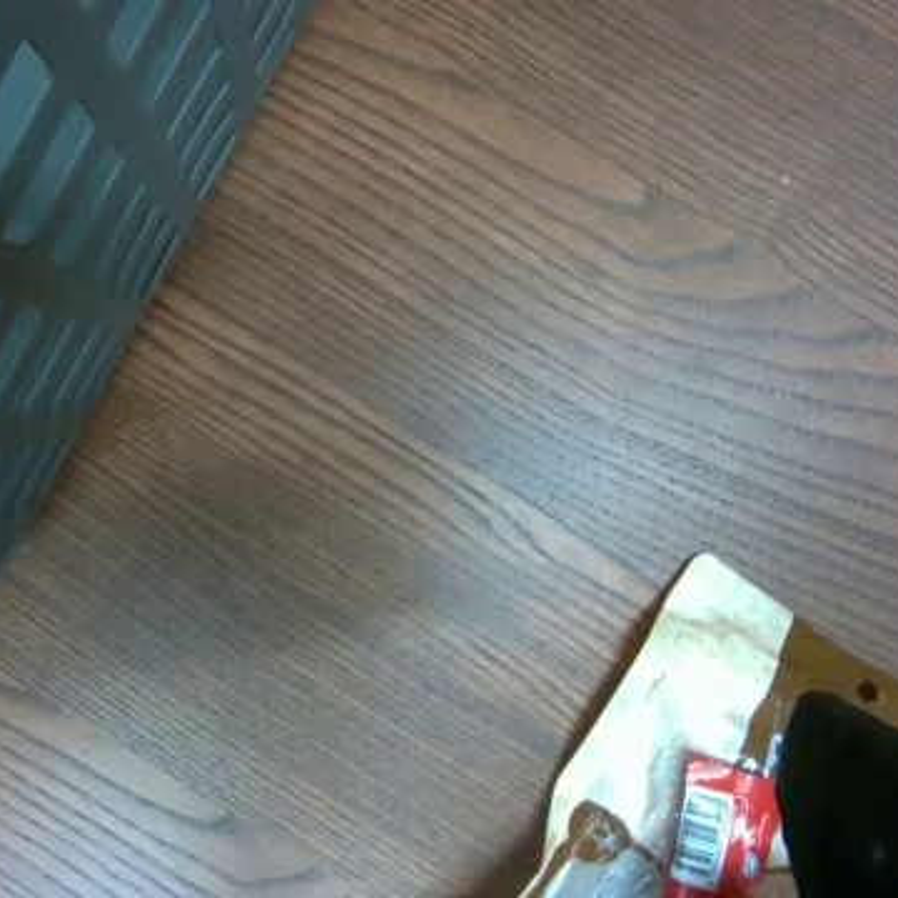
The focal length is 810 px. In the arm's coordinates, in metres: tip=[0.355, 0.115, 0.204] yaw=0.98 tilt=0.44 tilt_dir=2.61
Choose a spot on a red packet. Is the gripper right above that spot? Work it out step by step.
Red packet: pixel (729, 826)
Spot straight below the gripper: (347, 532)
Error right in the picture ≈ 0.135 m
Error up in the picture ≈ -0.099 m
Picture right, in the arm's axes = (cos(yaw), sin(yaw)) = (cos(0.98), sin(0.98)) = (0.557, 0.830)
Picture up, in the arm's axes = (-sin(yaw), cos(yaw)) = (-0.830, 0.557)
Move = error right * picture right + error up * picture up = 0.135 * (0.557, 0.830) + (-0.099) * (-0.830, 0.557) = (0.157, 0.057) m
Goal = tip + move = (0.355, 0.115) + (0.157, 0.057) = (0.512, 0.172) m
Distance to move = sqrt(0.157^2 + 0.057^2) = 0.167 m
Lined up (within 0.02 m)? 0.167 >= 0.02, so no
